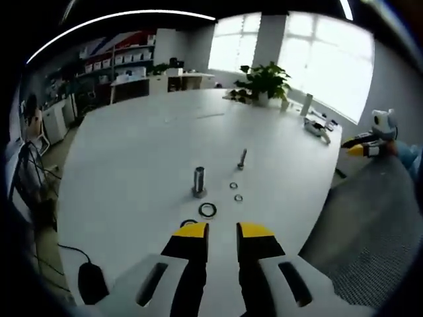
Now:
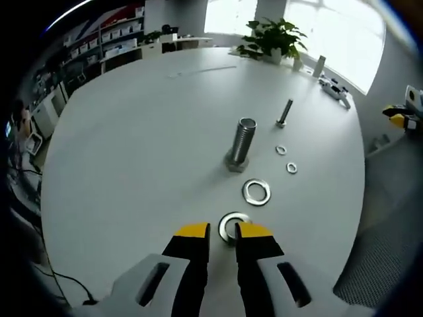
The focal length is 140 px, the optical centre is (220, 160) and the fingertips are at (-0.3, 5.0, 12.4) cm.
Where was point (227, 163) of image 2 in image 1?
[193, 191]
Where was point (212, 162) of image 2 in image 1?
[184, 190]
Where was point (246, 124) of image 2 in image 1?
[199, 171]
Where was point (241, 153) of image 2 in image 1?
[199, 186]
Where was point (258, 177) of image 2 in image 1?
[211, 202]
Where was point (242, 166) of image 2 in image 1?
[202, 194]
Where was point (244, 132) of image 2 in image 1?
[198, 175]
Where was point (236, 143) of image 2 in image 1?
[195, 181]
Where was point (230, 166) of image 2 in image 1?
[194, 194]
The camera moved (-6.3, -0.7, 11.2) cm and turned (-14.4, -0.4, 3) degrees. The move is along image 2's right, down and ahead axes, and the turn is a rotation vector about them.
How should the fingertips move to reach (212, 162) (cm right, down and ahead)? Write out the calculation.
Same point in image 1: (184, 190)
Lens distortion: too large to triangulate
Depth by eye ≈ 18.4 cm
Right of the camera = (x - centre x) · depth / focal length = (212 - 220) · 18.4 / 140 = -1.1 cm
Down from the camera = (y - centre y) · depth / focal length = (162 - 160) · 18.4 / 140 = 0.3 cm
From the fingertips = (right, down, depth) - fingertips = (-1.1, 0.3, 18.4) - (-0.3, 5.0, 12.4) = (-0.8, -4.7, 6.0) cm
Between the fingers? no
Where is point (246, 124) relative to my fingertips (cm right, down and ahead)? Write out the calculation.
Same point in image 1: (199, 171)
Lens distortion: small
Corrected for the turn = (199, 171) rotated by (14.4, 0.4, -3) degrees = (199, 137)
Disparity in x = 199 - 246 = -47 px
Pixels from centre = 199 - 220 = -21 px
Depth = (focal length · move right - pixels from centre · move ahead) / disparity = (140 · (-6.3) - (-21) · 11.2) / (-47) = (-882 - (-235.2)) / (-47) = -646.8 / (-47) = 13.8 cm
Right of the camera ≈ 2.6 cm
Down from the camera ≈ -3.7 cm
From the fingertips = (right, down, depth) - fingertips = (2.6, -3.7, 13.8) - (-0.3, 5.0, 12.4) = (2.9, -8.7, 1.4) cm
Between the fingers? no
